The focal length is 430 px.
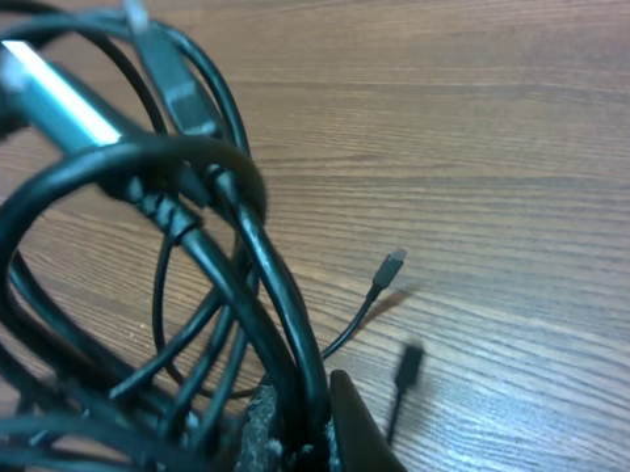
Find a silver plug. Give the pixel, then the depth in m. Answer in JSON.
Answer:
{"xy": [55, 97], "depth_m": 0.100}

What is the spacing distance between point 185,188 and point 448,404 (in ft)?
0.741

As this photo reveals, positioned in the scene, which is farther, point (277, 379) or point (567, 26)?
point (567, 26)

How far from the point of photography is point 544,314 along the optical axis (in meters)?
0.267

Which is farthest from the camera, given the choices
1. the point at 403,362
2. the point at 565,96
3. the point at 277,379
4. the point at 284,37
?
the point at 284,37

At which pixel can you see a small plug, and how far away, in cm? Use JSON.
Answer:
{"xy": [394, 262], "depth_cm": 31.5}

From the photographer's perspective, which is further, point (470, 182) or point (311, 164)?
point (311, 164)

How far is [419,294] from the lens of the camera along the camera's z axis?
297mm

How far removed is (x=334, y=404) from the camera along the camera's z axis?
75mm

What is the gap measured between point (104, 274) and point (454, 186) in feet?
1.041

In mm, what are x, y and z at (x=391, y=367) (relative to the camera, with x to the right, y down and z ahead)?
(50, 86, 276)

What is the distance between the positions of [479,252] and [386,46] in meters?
0.273

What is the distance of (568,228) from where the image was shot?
0.293 m

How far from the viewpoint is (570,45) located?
15.27 inches

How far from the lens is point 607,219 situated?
0.289m

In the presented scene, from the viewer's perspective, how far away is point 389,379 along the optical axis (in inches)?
10.71

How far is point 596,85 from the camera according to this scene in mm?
354

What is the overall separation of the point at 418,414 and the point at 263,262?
8.27 inches

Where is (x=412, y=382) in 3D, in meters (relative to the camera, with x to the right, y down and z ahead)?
(0.062, 0.092, 0.267)
